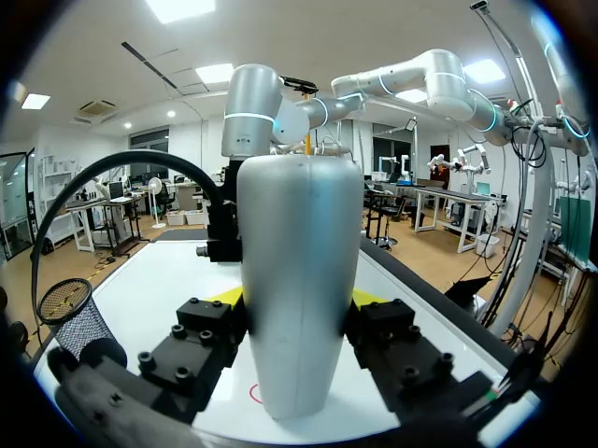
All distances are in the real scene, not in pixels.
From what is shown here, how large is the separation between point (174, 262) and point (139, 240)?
306.3 centimetres

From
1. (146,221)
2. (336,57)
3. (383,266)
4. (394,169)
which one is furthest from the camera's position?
(394,169)

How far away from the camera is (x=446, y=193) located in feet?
7.958

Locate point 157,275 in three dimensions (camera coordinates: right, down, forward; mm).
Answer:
(-282, 115, 309)

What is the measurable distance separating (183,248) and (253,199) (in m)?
0.485

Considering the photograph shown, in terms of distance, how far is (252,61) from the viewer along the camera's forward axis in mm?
2152

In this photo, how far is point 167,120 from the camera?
12.910 feet

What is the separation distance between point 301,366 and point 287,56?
3.130 metres

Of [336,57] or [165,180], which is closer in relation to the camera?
[336,57]

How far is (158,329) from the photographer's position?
181 millimetres

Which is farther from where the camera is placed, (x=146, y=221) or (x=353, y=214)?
(x=146, y=221)

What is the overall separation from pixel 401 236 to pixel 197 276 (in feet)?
10.114

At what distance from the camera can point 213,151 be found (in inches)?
182.76

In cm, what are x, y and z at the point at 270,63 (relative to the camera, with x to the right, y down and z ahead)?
(-42.4, -233.8, 229.4)

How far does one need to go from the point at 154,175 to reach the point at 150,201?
1122 millimetres

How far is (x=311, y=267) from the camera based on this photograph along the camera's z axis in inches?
2.84

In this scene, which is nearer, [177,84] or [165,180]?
[177,84]

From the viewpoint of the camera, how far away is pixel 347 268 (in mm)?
79

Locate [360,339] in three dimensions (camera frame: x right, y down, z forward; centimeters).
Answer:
(2.9, 5.7, 7.7)

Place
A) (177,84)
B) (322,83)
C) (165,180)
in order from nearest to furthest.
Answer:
(177,84) < (322,83) < (165,180)

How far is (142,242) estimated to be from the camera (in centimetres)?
236.5

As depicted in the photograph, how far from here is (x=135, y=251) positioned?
80.42 inches

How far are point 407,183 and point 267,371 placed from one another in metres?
4.524
